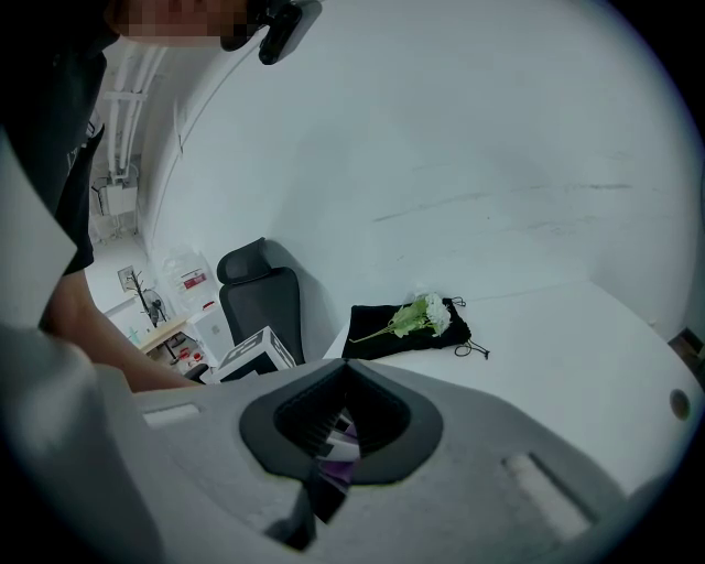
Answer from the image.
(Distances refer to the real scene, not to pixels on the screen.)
Q: Judging from the image, how far is the spot at pixel (420,208) from the spot at pixel (204,310)? No need to be exact.
A: My estimate is 1463 mm.
Q: Measure the spot at pixel (283,302) to the spot at pixel (354,221), straight line. No need to be exact.
A: That's roughly 415 mm.
Q: How far do you reckon the spot at pixel (372,148) is from the spot at pixel (206,291)? No need to be exact.
A: approx 1370 mm
Q: depth from camera for the spot at pixel (204,310)
No need to be exact.
A: Somewhere near 1007 mm.
Q: Give the range difference of the spot at pixel (354,221) relative to the spot at pixel (420,208). No need to be exact.
A: I'd say 87 mm.
Q: distance from camera to the spot at pixel (283,302)? No need to be exact.
A: 648 mm, roughly.
Q: Which one is more in the foreground, the spot at pixel (201,215) or the spot at pixel (206,291)?
A: The spot at pixel (201,215) is closer.
Q: At what distance from the camera does the spot at pixel (372,148) appear? No need to be exact.
A: 400 mm, roughly.
